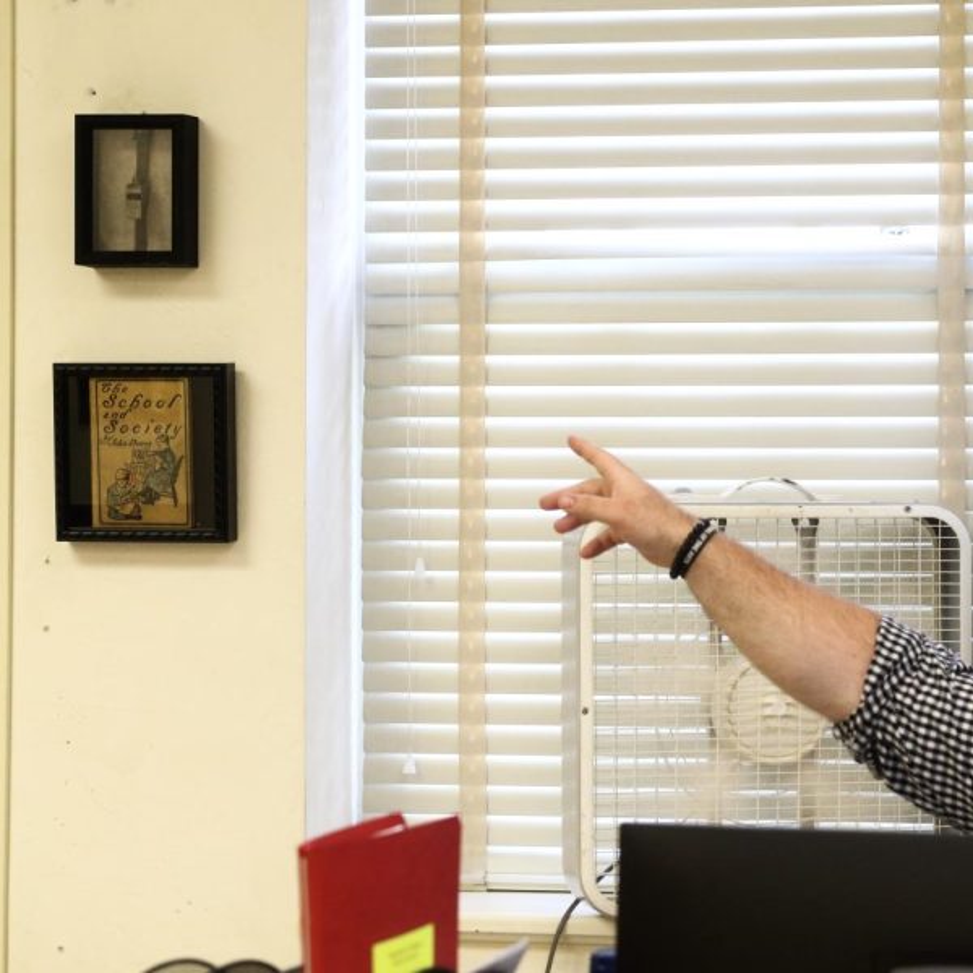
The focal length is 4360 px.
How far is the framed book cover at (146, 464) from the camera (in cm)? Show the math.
Edge pixels: (54, 452), (236, 452)
Real size ≈ 22.5 cm
Apparent size = 236 - 54 = 182 px
Depth = focal length * real size / apparent size = 4360 * 22.5 / 182 = 539.0 cm
